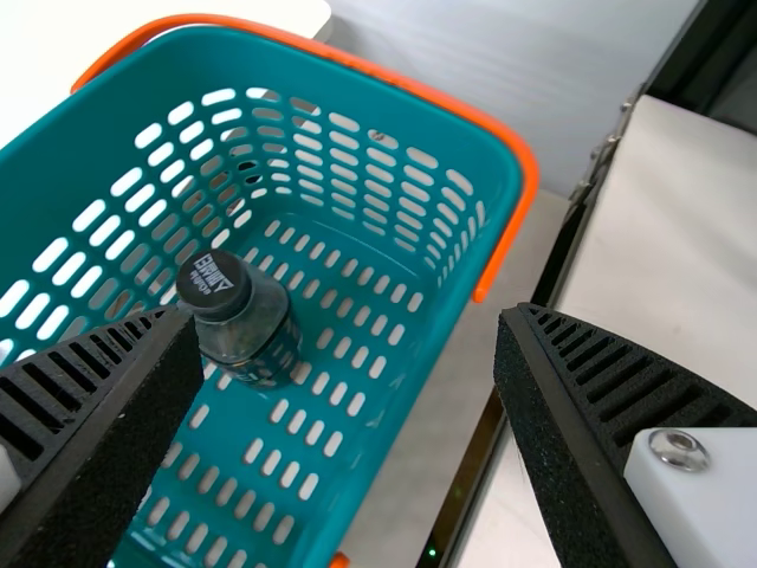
Prompt: The black-capped bottle: how wide? In centimetres, please.
Response: roughly 6.3 cm

Prompt: Say which is more distant from the camera: the orange handle located at (140,36) or the basket.
Response: the basket

